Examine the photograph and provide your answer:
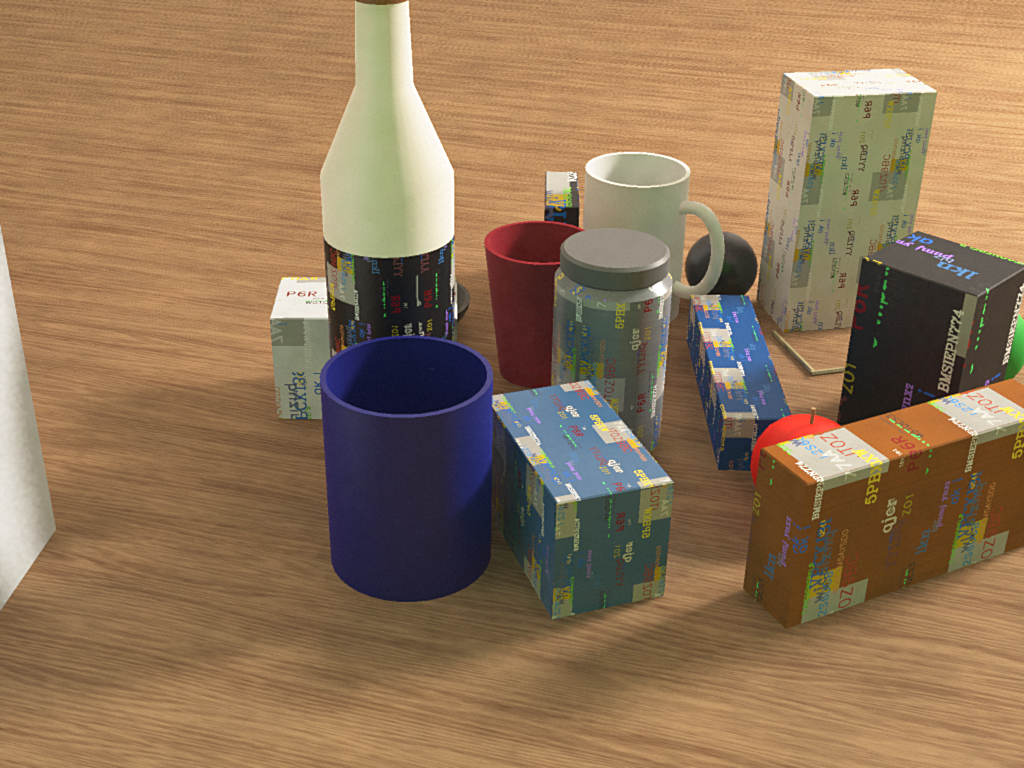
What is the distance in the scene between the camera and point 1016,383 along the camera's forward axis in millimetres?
740

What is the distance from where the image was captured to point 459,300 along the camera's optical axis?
0.998m

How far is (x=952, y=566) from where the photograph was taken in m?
0.733

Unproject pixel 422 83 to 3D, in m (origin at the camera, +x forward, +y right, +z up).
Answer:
(1.571, -0.107, 0.359)

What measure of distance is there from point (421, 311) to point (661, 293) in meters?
0.143

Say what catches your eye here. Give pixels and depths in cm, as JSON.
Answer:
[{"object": "jar", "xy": [615, 322], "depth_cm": 77.3}, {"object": "hex key", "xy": [803, 361], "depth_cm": 94.8}]

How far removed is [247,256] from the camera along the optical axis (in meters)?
1.108

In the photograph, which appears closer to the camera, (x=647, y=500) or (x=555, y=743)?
(x=555, y=743)

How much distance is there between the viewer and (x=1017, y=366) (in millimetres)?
890

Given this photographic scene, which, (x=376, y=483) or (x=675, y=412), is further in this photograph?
(x=675, y=412)

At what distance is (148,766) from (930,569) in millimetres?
422

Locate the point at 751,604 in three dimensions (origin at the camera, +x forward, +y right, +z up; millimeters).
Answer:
(707, 129, -119)

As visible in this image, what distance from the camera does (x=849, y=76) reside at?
0.954 m

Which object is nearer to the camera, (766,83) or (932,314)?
(932,314)

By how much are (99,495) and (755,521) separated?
38.9 cm

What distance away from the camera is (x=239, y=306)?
3.354ft

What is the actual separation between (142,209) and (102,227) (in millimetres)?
51

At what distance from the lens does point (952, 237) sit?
117.0cm
